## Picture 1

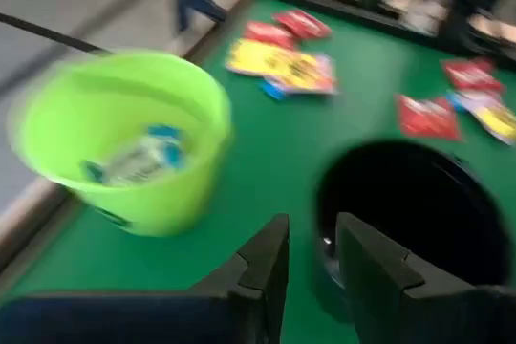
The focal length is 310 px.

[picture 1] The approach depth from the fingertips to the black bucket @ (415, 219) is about 6.5 in.
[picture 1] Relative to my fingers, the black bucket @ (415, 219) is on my right.
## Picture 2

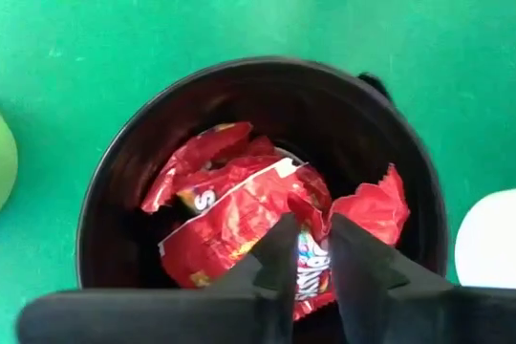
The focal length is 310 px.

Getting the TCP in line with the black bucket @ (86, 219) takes 3.2 in to the left and 0.1 in up.
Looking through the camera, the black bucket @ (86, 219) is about 4.2 in away.
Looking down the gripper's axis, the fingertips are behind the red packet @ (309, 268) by 1.1 in.
